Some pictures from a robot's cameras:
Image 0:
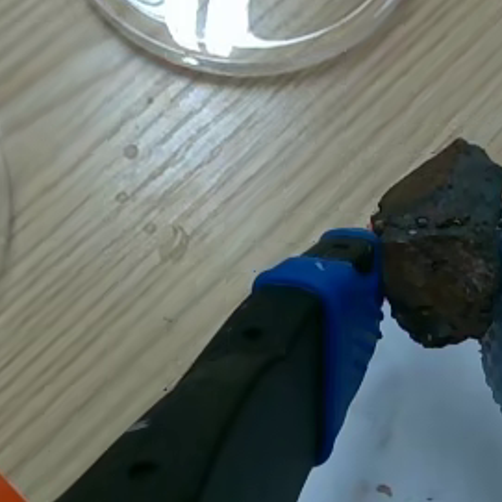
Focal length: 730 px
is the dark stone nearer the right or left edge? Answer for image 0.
right

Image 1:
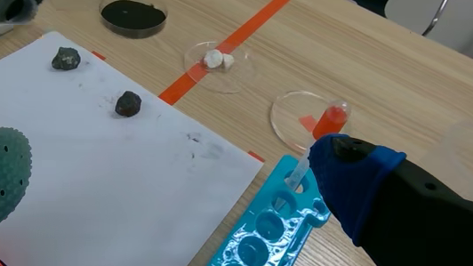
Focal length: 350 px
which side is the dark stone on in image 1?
left

